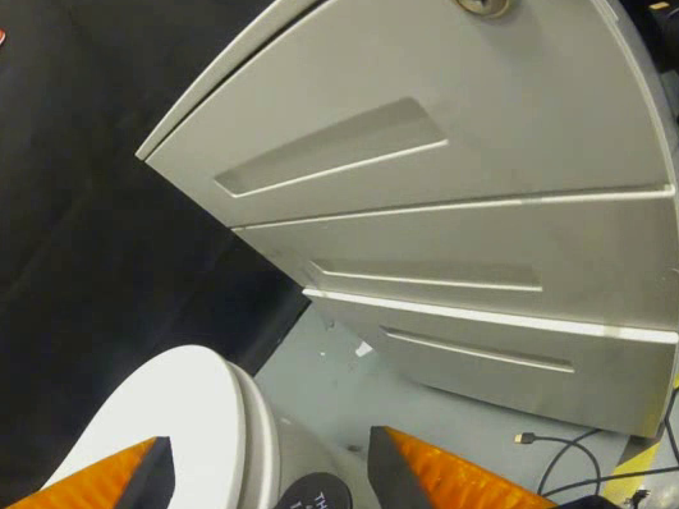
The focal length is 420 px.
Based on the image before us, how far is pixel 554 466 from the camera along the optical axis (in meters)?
0.319

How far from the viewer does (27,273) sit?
0.751 metres

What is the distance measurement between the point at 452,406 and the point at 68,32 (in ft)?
3.632

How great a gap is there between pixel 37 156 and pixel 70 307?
16.43 inches

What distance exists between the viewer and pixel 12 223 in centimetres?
70.9

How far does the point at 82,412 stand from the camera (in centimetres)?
90.2

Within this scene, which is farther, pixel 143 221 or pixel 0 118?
pixel 143 221

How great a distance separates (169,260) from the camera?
0.974 m

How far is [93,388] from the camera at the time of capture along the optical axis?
2.983 ft

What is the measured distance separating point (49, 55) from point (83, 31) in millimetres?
106

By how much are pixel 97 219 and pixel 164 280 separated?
24.7 cm

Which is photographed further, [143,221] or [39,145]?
[143,221]

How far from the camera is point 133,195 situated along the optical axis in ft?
2.895

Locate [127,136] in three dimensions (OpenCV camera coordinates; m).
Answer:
(-0.475, -0.323, 0.842)

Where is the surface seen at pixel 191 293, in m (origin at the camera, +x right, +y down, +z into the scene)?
(-0.381, 0.114, 1.030)

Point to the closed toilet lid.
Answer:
[192,466]

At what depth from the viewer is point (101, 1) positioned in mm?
705
